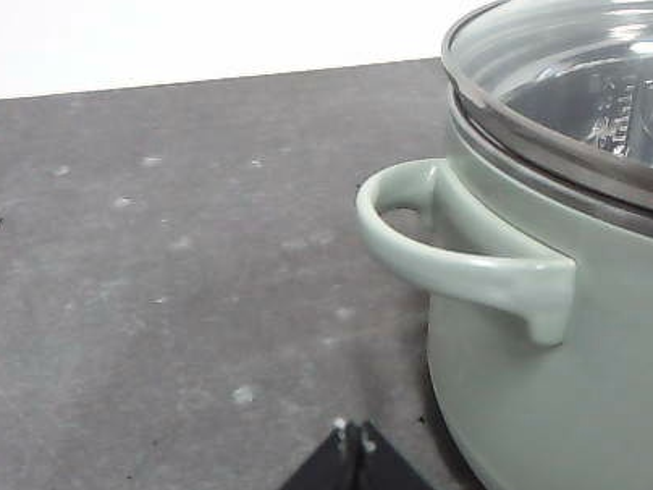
**Where along the depth axis is the spot at pixel x=13, y=96, counting from the camera? A rough figure will do.**
The camera is 29 in from the spot at pixel x=13, y=96.

**How far off is the spot at pixel x=315, y=91 from whoever took this picture? A rough figure will do.**
27 in, roughly.

**How much farther off is the spot at pixel x=181, y=198 than the spot at pixel x=506, y=168? A rough figure will do.**
Roughly 12 in.

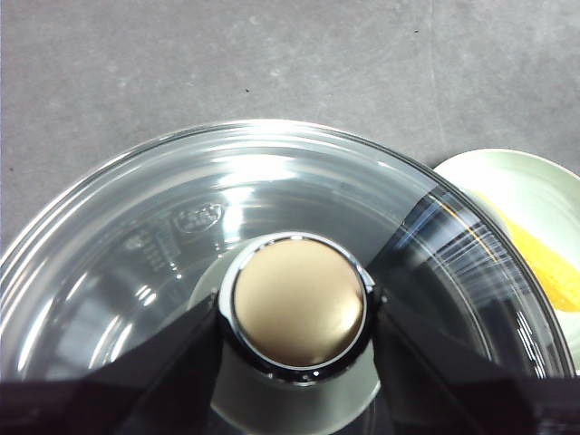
**Where along the depth axis is the spot at pixel x=181, y=55, counting from the camera? A rough figure will do.**
The camera is 17 in from the spot at pixel x=181, y=55.

**How far off is the spot at pixel x=132, y=143 from whoever took this picture? A rough figure will do.**
15 in, roughly.

**How much farther off is the spot at pixel x=212, y=152 than the spot at pixel x=120, y=383? A rough figure will do.**
Roughly 5 in.

